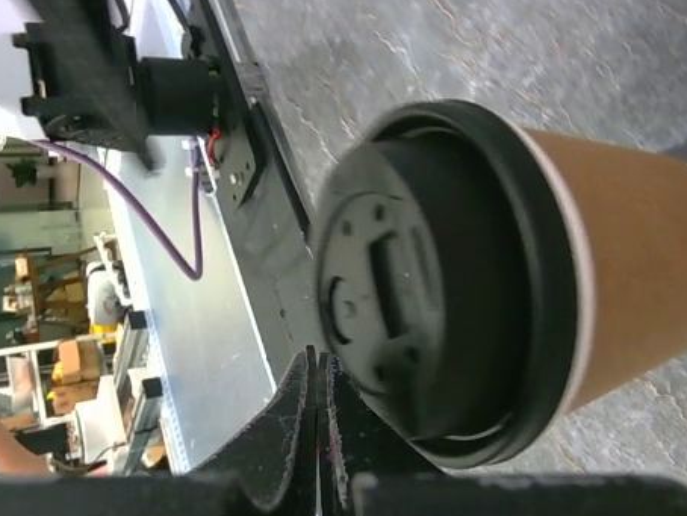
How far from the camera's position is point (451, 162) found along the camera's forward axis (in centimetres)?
12.5

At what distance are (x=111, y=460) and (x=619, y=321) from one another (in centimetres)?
111.7

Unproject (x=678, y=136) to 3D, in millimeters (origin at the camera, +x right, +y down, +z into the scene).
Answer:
(104, -37, 187)

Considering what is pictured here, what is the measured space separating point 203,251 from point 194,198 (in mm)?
62

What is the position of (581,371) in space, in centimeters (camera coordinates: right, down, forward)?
(4.8, 2.3, 11.8)

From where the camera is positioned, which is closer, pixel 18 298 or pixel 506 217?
pixel 506 217

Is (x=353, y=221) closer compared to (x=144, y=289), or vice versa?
(x=353, y=221)

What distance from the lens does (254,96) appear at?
44.7cm

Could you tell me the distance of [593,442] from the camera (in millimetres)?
223

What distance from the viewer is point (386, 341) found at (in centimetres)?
13.3

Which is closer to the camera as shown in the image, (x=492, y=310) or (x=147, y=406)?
(x=492, y=310)

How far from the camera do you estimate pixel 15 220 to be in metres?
3.917

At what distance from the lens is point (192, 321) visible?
0.669m

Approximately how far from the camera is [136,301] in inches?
36.27

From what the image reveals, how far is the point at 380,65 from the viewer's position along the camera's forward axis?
0.317m

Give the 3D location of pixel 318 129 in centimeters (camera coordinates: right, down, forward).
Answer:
(-1.6, -8.1, 37.9)

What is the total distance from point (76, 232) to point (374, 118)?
4.236 meters

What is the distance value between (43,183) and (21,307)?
0.850 metres

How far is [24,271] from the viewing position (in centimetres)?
392.9

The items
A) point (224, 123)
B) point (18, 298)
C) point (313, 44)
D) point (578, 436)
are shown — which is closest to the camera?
point (578, 436)

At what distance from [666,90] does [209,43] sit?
402 mm

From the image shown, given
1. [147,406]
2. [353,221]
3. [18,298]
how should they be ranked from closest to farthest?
1. [353,221]
2. [147,406]
3. [18,298]

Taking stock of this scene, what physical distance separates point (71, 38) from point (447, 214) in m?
0.090
